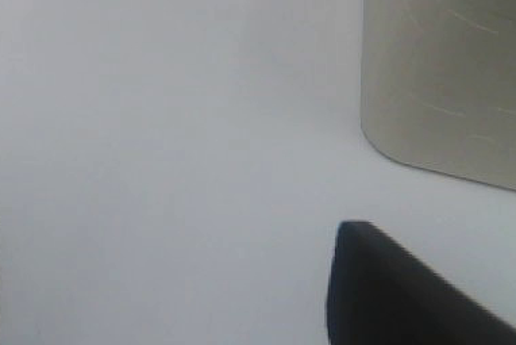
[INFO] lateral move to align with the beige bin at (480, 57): right 17 cm
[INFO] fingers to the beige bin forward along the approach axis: 23 cm
